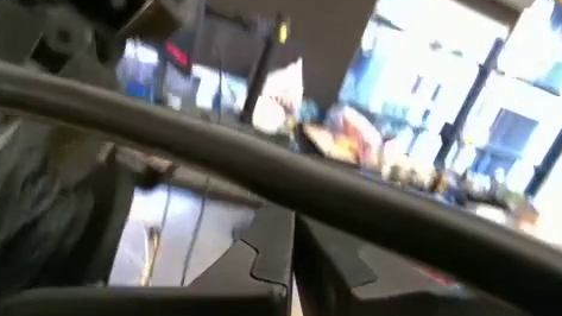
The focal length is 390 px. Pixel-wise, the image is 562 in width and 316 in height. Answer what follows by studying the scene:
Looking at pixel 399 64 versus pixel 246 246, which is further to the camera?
pixel 399 64

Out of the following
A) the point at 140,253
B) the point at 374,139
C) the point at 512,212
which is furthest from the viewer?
the point at 512,212

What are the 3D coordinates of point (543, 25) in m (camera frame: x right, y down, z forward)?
(2.506, -1.273, 3.752)

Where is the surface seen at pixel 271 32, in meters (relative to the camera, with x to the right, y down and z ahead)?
(-0.031, -0.396, 1.190)

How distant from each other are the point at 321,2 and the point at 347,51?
0.493 m

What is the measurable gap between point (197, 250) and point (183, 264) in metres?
0.166

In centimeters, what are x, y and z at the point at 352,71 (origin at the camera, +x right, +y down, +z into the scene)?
(65.2, -79.9, 355.9)

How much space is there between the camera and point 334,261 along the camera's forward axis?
68mm

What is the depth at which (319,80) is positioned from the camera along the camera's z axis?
11.232 feet

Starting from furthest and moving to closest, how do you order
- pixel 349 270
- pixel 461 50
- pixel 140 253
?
pixel 461 50 → pixel 140 253 → pixel 349 270

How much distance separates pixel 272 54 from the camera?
1.260 meters

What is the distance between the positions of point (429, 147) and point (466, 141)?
1.288 ft

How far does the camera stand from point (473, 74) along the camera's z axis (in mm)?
3884

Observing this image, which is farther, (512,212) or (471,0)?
(471,0)

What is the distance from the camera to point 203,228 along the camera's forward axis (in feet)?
8.157

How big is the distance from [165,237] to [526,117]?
391.5 centimetres

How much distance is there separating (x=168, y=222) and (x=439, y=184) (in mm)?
1675

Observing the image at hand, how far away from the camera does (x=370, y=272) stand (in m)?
0.064

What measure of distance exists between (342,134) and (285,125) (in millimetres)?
506

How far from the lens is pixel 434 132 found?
408.1 centimetres

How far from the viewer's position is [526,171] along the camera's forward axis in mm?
4515

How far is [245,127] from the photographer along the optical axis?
4.316ft

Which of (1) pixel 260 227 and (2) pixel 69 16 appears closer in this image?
(1) pixel 260 227
